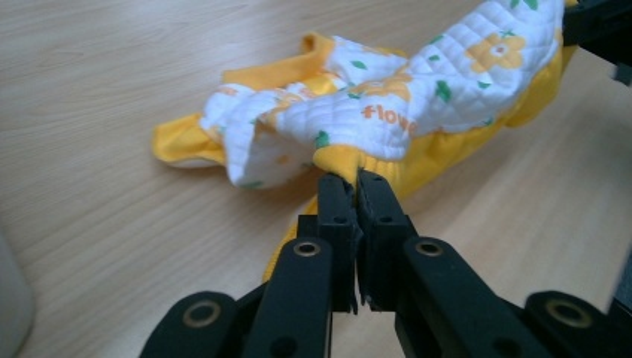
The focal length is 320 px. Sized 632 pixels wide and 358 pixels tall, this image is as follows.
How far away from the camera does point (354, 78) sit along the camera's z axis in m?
0.247

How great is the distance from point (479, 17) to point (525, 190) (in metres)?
0.142

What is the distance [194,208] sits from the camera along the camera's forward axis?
0.674ft

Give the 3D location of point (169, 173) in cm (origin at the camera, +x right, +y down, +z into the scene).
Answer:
(-9.9, -0.4, 21.7)

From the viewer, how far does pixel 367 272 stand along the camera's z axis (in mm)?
82

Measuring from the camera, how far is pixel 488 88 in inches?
6.48

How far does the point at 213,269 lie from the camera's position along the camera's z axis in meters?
0.185

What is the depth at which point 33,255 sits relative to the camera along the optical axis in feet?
0.574

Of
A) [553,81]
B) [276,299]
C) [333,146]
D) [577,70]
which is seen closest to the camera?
[276,299]

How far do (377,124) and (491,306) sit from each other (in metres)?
0.093

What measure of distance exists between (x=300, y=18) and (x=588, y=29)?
0.259 meters

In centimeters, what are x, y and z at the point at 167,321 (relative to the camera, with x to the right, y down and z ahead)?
(-2.6, 2.5, 5.6)

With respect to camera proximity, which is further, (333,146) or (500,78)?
(500,78)

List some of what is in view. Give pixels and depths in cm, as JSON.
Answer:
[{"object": "garment", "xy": [418, 96], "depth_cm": 15.4}]

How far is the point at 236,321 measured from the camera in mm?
58

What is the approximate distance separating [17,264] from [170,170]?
92 millimetres

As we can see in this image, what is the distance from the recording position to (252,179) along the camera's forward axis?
193 mm

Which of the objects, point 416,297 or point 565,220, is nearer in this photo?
point 416,297
